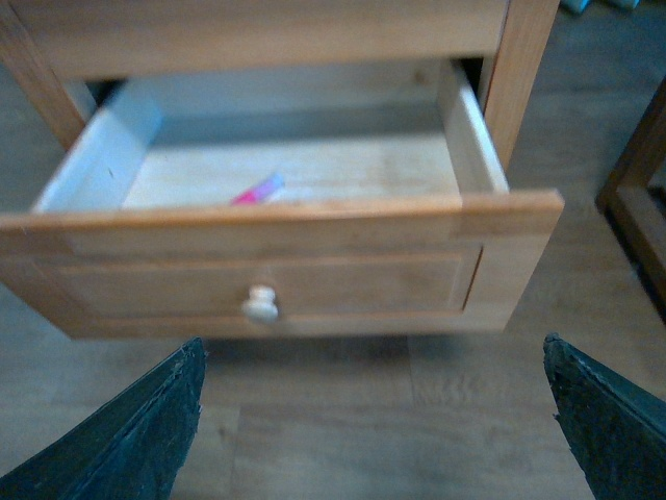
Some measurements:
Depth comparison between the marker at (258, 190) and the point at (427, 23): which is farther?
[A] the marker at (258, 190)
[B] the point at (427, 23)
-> A
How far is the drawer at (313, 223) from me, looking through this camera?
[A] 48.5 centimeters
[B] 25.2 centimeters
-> B
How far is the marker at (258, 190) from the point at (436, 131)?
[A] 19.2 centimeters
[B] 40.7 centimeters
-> A
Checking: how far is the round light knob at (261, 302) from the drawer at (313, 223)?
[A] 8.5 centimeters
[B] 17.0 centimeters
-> A
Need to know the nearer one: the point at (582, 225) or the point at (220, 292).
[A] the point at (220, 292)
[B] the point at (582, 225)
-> A
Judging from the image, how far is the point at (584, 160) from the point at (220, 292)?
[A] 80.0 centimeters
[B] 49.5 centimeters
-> A
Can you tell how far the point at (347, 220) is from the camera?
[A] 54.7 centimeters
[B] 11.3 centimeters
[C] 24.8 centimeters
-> C
